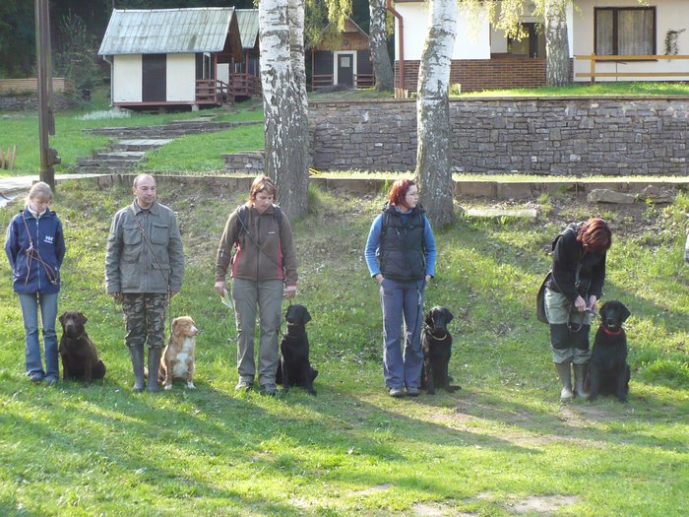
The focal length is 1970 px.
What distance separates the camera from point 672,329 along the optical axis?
2156cm

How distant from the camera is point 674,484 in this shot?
1181cm

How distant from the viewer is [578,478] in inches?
475

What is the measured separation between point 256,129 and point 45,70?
2567 cm

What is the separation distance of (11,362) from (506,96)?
27546 mm

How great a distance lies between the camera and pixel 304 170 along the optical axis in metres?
25.7

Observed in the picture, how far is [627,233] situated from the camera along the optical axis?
83.4 ft

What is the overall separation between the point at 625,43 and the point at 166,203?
1385 inches

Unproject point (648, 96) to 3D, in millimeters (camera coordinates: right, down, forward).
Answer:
(6393, -3419, 41375)

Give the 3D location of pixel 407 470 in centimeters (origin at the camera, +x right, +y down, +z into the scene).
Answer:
(39, 133, 1235)

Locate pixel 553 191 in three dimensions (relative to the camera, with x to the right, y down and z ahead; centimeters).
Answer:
(287, -92, 2698)

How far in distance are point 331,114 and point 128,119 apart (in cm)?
2599

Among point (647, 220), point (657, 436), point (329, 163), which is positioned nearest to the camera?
point (657, 436)

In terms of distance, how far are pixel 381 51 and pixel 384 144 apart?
26308mm

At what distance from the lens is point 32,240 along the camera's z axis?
16.9 m

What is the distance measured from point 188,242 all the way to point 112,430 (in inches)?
486

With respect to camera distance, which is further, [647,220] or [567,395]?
[647,220]

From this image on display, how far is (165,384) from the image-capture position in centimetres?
1720

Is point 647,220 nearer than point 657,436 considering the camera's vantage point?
No

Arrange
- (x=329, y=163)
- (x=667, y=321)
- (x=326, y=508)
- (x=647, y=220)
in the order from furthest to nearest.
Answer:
(x=329, y=163) → (x=647, y=220) → (x=667, y=321) → (x=326, y=508)

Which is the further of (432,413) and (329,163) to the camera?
(329,163)

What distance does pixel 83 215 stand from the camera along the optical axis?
91.4 feet

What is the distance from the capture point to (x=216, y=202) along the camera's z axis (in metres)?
27.7
